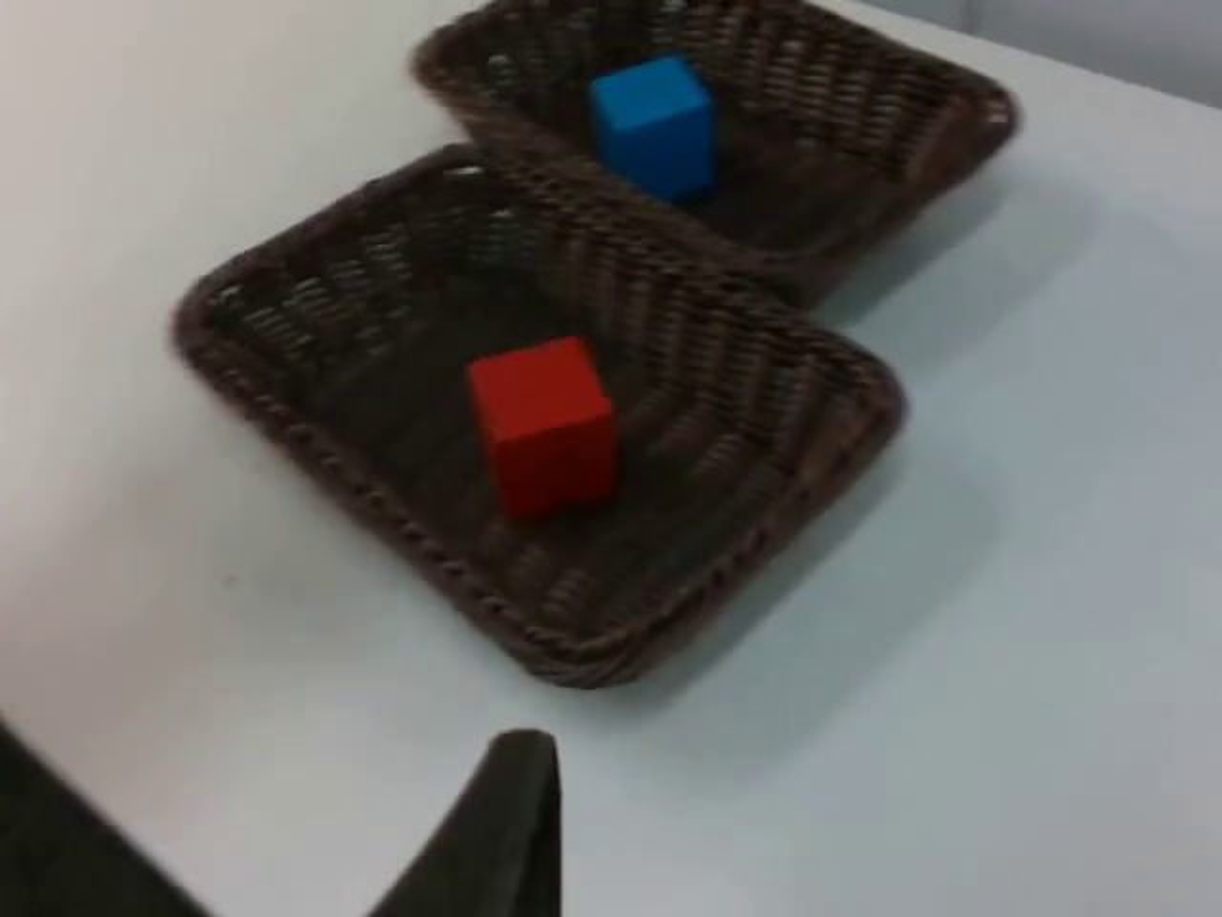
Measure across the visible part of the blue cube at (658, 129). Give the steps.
True size ~ 5.9 cm
Edges: (599, 137), (712, 122)
Size in the image = sqrt((712 - 599)**2 + (137 - 122)**2) = 114 px
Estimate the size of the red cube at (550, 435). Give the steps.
True size ~ 6.7 cm
Edges: (529, 349), (568, 505)
Size in the image = sqrt((568 - 529)**2 + (505 - 349)**2) = 161 px
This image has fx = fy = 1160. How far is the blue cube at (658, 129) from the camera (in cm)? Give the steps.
Distance = focal length * true size / size in the image = 1160 * 5.9 / 114 = 60.0 cm
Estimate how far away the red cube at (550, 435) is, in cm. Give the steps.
Distance = focal length * true size / size in the image = 1160 * 6.7 / 161 = 48.3 cm
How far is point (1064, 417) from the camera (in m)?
0.528
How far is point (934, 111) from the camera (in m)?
0.605
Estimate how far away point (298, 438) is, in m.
0.468
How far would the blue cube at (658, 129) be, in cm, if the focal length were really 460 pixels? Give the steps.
Distance = focal length * true size / size in the image = 460 * 5.9 / 114 = 23.8 cm
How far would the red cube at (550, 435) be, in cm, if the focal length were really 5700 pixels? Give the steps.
Distance = focal length * true size / size in the image = 5700 * 6.7 / 161 = 237.2 cm
